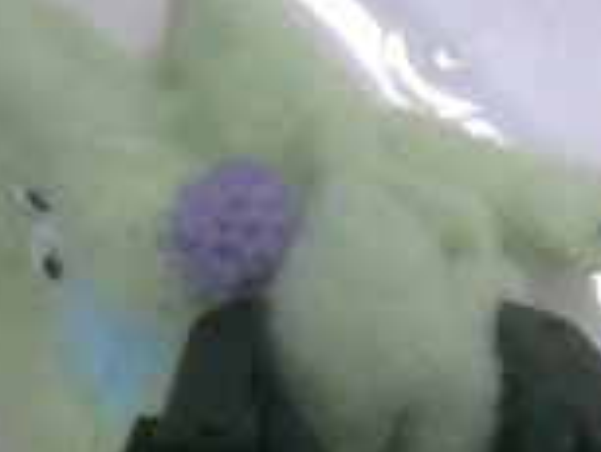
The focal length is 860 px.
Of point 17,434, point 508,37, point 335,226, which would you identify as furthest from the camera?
point 508,37

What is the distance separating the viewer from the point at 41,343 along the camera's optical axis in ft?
0.39

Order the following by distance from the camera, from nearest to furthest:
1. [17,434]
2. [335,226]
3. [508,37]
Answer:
[335,226] → [17,434] → [508,37]

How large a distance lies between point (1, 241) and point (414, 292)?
0.222ft

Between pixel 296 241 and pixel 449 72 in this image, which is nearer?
pixel 296 241

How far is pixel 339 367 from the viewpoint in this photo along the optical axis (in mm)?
80

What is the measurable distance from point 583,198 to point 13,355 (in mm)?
84

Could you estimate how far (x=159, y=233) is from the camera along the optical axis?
0.09 m

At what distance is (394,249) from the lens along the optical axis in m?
0.08

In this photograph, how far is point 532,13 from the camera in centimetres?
16.6

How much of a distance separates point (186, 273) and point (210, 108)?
0.02m

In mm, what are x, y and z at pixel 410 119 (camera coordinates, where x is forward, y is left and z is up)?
(111, -14, 13)

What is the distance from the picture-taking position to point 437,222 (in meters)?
0.09

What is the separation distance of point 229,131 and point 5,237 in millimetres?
38

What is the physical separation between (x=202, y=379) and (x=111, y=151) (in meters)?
0.03

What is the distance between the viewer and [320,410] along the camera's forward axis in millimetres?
81

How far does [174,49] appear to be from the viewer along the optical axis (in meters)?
0.11

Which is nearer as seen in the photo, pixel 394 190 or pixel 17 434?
pixel 394 190

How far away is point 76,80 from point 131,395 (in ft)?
0.12

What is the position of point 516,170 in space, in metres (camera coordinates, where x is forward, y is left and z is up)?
(0.106, -0.027, 0.007)

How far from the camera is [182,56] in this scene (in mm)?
107

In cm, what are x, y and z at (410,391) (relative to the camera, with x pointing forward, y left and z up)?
(7.9, -1.0, -1.5)
